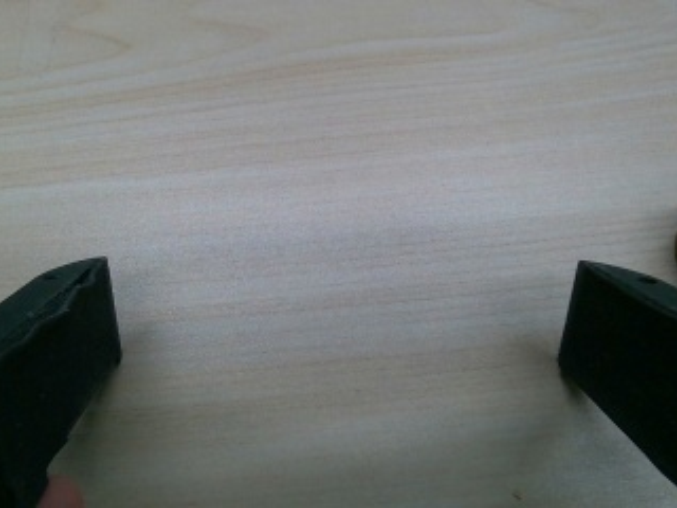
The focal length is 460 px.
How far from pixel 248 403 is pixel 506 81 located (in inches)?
4.47

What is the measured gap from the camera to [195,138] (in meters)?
0.119

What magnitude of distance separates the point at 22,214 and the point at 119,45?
6.1 centimetres

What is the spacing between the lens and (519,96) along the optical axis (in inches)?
5.28

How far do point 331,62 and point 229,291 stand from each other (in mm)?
76

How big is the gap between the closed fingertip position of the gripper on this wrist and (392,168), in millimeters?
33

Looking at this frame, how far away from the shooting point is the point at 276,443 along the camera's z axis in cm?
8.8

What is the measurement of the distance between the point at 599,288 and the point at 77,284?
0.282 feet

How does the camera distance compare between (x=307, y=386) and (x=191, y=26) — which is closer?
(x=307, y=386)

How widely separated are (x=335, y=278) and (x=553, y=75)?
0.303 feet

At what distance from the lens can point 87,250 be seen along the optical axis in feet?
0.336

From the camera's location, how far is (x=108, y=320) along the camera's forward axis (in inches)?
3.10

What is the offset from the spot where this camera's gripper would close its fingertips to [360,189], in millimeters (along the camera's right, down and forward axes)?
(6, -24, 2)

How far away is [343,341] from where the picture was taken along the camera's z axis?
98mm

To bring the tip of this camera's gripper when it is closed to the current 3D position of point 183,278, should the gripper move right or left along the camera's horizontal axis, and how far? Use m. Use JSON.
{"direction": "left", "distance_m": 0.035}

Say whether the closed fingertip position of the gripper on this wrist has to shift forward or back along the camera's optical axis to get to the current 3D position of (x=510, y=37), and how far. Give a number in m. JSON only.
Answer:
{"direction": "forward", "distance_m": 0.032}

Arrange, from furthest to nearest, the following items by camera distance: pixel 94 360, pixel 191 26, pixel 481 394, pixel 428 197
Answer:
pixel 191 26
pixel 428 197
pixel 481 394
pixel 94 360

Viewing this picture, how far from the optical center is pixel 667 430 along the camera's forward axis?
69mm

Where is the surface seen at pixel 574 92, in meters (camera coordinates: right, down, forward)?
(0.067, -0.046, 0.136)

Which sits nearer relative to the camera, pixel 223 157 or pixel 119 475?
pixel 119 475

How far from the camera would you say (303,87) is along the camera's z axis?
130 mm

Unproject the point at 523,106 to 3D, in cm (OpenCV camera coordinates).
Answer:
(5.1, -4.1, 13.3)

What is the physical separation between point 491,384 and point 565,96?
88 millimetres

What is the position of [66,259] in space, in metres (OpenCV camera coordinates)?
(-0.063, 0.001, 0.101)

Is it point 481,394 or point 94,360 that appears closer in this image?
point 94,360

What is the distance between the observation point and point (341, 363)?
0.315 feet

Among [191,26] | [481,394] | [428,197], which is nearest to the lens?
[481,394]
